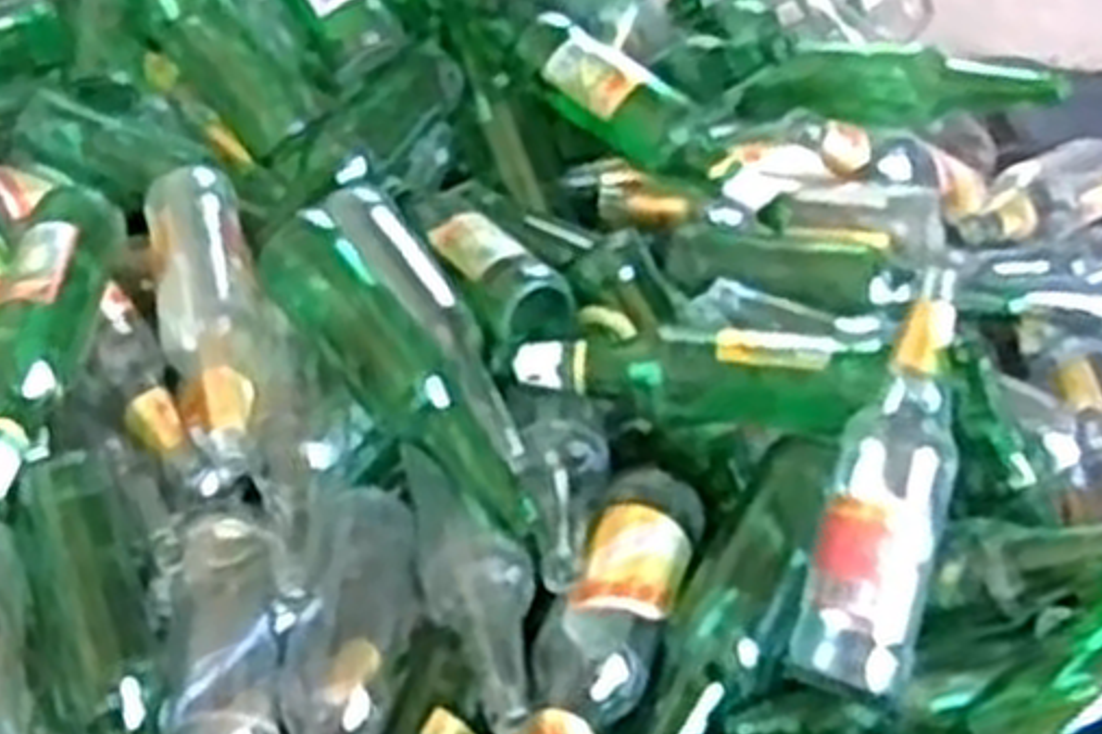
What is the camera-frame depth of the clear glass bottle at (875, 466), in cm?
104.3
